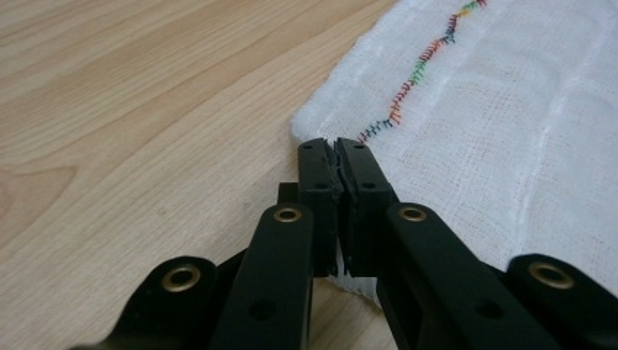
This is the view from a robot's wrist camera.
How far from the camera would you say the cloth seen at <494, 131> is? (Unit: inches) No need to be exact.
5 in
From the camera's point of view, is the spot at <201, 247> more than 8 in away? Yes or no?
No
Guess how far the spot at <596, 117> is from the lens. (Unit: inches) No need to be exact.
5 in
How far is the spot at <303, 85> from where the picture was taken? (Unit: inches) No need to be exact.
5 in
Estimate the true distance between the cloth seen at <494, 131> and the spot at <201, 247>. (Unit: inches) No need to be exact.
5 in
